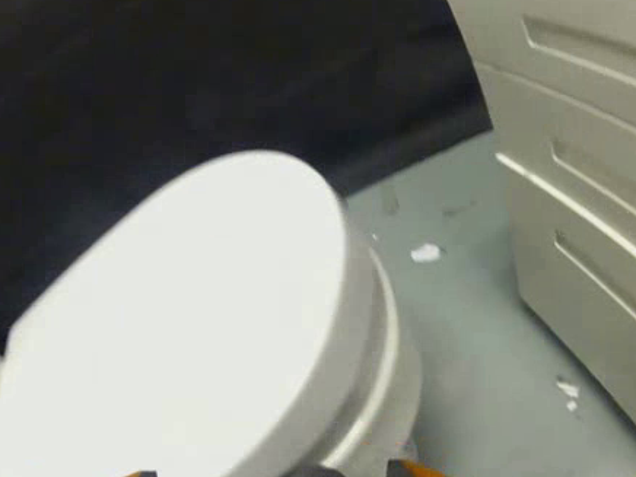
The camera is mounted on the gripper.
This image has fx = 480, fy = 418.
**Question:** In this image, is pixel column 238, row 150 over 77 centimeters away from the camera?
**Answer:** Yes.

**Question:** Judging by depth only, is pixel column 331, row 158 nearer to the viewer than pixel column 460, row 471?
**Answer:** No.

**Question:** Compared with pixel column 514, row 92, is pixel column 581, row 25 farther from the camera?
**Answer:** No.

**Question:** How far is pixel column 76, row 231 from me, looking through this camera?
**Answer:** Approx. 101.5 centimeters.

